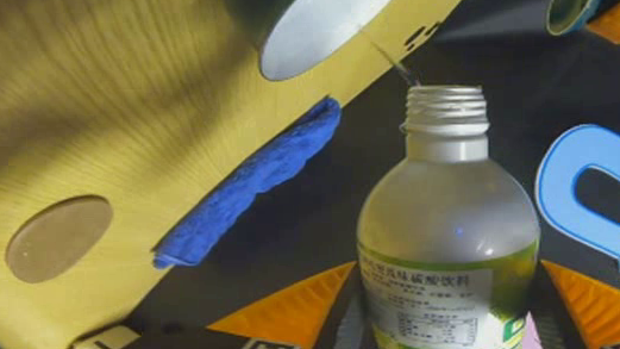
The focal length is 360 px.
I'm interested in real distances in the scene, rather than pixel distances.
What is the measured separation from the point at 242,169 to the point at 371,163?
0.231 metres

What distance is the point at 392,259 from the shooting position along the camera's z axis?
0.356 feet

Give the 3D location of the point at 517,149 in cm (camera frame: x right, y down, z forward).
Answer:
(34.1, -4.5, 52.9)

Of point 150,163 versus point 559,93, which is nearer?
point 150,163

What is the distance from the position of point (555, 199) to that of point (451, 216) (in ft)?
1.620

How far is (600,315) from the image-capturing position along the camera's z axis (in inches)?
2.90

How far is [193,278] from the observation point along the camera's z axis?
1.638ft

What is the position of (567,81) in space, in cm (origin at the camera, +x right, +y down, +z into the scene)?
(47.6, -20.2, 53.5)

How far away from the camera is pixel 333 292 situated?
0.126m

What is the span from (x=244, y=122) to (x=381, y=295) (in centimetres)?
22.7

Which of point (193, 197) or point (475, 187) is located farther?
point (193, 197)

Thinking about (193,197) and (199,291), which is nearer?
(193,197)

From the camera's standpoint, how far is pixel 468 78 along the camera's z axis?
23.49 inches

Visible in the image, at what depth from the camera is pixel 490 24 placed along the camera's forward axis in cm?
60.3

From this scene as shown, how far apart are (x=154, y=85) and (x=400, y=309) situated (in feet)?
0.513

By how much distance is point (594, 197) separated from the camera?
1.495ft

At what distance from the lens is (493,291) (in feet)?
0.320
